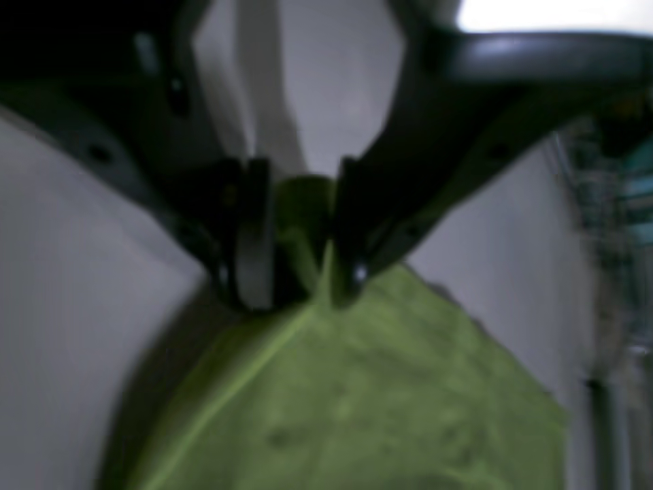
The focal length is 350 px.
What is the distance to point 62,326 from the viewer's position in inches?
2.68

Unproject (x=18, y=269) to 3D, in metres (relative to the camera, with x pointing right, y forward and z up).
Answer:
(-0.059, 0.065, -0.005)

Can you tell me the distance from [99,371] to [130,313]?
0.012 m

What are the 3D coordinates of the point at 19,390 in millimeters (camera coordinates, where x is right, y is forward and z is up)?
(-55, 62, -26)

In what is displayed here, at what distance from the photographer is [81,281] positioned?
2.83 inches

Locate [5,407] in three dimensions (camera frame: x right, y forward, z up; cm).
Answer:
(-5.6, 6.0, -2.9)

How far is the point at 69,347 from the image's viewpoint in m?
0.068

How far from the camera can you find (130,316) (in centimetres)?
7.8

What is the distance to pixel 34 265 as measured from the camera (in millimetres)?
67

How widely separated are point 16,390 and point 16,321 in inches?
0.48

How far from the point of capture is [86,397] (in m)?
0.069

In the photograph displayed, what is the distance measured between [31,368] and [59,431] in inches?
0.51

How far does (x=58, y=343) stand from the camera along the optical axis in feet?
0.220

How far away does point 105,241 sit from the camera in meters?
0.077

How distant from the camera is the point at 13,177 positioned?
69mm
